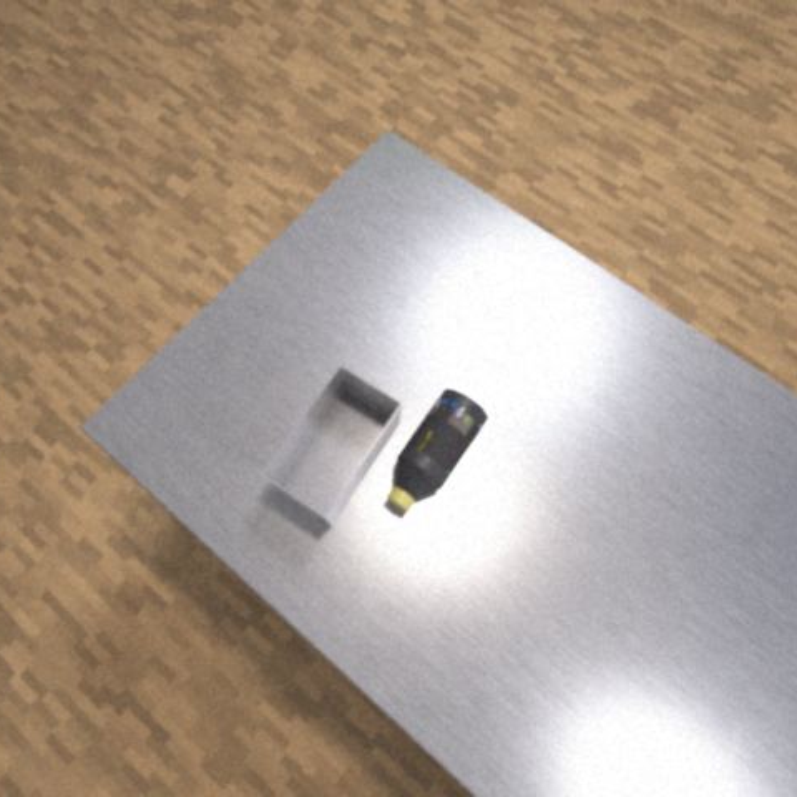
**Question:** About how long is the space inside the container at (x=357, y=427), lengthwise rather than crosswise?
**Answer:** approx. 5.5 inches

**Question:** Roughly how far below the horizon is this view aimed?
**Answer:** approx. 71 degrees

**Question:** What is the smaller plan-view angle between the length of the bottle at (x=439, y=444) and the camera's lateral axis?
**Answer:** approx. 55 degrees

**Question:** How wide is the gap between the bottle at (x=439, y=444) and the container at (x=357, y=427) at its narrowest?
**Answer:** approx. 0.8 inches

